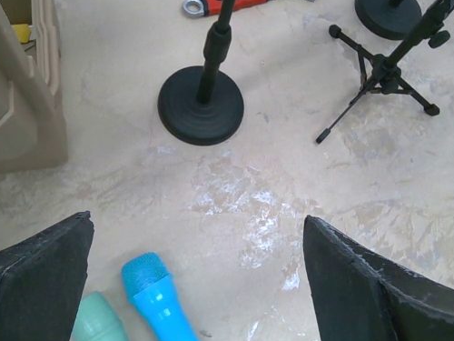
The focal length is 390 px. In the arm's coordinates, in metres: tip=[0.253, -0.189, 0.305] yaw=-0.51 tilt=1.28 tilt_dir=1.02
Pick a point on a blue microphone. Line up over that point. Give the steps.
Blue microphone: pixel (147, 280)
Going straight down, the gripper lands at: (170, 293)
Offset right in the picture ≈ -0.022 m
Offset up in the picture ≈ 0.011 m
Picture right, in the arm's axes = (cos(yaw), sin(yaw)) = (cos(-0.51), sin(-0.51)) = (0.873, -0.488)
Picture up, in the arm's axes = (-sin(yaw), cos(yaw)) = (0.488, 0.873)
Move = offset right · picture right + offset up · picture up = -0.022 · (0.873, -0.488) + 0.011 · (0.488, 0.873) = (-0.014, 0.020) m
New position = tip + move = (0.253, -0.189) + (-0.014, 0.020) = (0.239, -0.169) m
Length of the move = √((-0.014)² + 0.020²) = 0.024 m
Lined up already (within 0.02 m)? 0.024 ≥ 0.02, so no
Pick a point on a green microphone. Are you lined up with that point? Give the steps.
Green microphone: pixel (99, 335)
Going straight down, the gripper lands at: (170, 293)
Offset right in the picture ≈ -0.061 m
Offset up in the picture ≈ -0.037 m
Picture right, in the arm's axes = (cos(yaw), sin(yaw)) = (cos(-0.51), sin(-0.51)) = (0.873, -0.488)
Picture up, in the arm's axes = (-sin(yaw), cos(yaw)) = (0.488, 0.873)
Move = offset right · picture right + offset up · picture up = -0.061 · (0.873, -0.488) + (-0.037) · (0.488, 0.873) = (-0.071, -0.003) m
New position = tip + move = (0.253, -0.189) + (-0.071, -0.003) = (0.182, -0.192) m
Length of the move = √((-0.071)² + (-0.003)²) = 0.071 m
Lined up (within 0.02 m)? 0.071 ≥ 0.02, so no
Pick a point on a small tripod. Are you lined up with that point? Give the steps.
Small tripod: pixel (385, 83)
Going straight down, the gripper lands at: (170, 293)
Offset right in the picture ≈ 0.258 m
Offset up in the picture ≈ 0.258 m
Picture right, in the arm's axes = (cos(yaw), sin(yaw)) = (cos(-0.51), sin(-0.51)) = (0.873, -0.488)
Picture up, in the arm's axes = (-sin(yaw), cos(yaw)) = (0.488, 0.873)
Move = offset right · picture right + offset up · picture up = 0.258 · (0.873, -0.488) + 0.258 · (0.488, 0.873) = (0.351, 0.099) m
New position = tip + move = (0.253, -0.189) + (0.351, 0.099) = (0.604, -0.090) m
Length of the move = √(0.351² + 0.099²) = 0.365 m
Lined up (within 0.02 m)? 0.365 ≥ 0.02, so no
